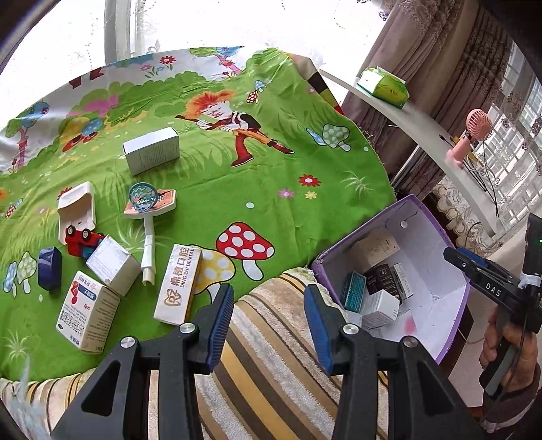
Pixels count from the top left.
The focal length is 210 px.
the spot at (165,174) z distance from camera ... 26.7 cm
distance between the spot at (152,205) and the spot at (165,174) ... 8.2 cm
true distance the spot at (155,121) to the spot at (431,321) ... 70.3 cm
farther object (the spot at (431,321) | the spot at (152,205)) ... The spot at (431,321)
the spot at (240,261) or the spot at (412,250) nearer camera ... The spot at (240,261)
